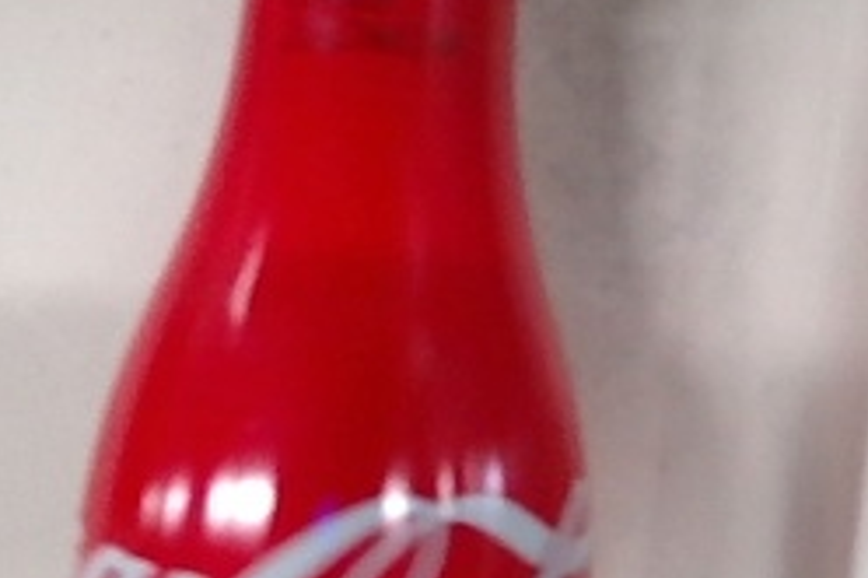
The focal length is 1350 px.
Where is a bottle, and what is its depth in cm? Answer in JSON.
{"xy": [330, 558], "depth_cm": 12.7}
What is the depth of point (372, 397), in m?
0.130
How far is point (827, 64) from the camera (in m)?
0.172
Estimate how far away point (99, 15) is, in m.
0.184
